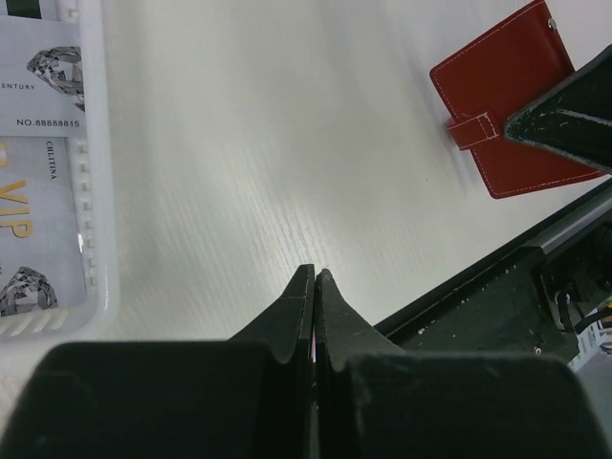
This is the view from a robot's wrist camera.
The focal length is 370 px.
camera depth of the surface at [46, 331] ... 18.0 cm
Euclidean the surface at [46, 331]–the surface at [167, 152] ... 10.8 cm
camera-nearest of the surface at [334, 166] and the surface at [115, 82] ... the surface at [115, 82]
